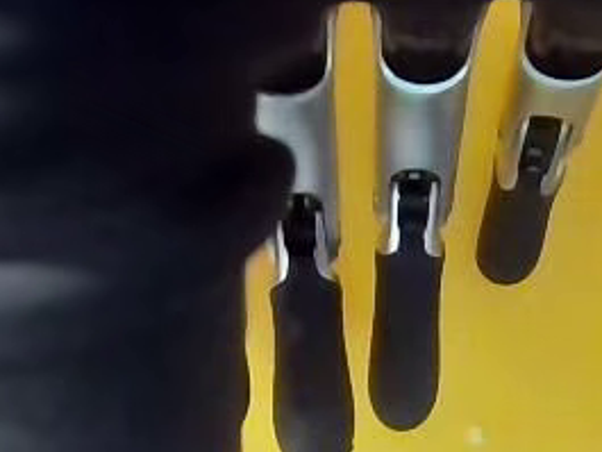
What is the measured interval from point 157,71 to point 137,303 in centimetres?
1.7

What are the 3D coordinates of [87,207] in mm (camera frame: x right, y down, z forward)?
(-16, -1, 53)

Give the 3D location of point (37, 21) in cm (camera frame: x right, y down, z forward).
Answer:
(-1.7, -1.3, 5.0)

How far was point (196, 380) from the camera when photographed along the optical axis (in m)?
0.062

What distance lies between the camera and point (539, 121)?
118mm

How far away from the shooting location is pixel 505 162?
0.422 feet

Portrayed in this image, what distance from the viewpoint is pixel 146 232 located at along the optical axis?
5.5cm

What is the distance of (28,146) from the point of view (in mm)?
51

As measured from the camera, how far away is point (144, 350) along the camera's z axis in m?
0.057

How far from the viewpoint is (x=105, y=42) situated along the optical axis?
51 millimetres

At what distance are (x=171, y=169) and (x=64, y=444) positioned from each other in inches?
0.98

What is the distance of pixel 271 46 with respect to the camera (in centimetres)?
6.6

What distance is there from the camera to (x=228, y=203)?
6.1cm

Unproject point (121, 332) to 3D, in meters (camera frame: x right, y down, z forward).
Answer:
(-0.015, 0.009, 0.056)

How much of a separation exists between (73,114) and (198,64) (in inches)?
0.43
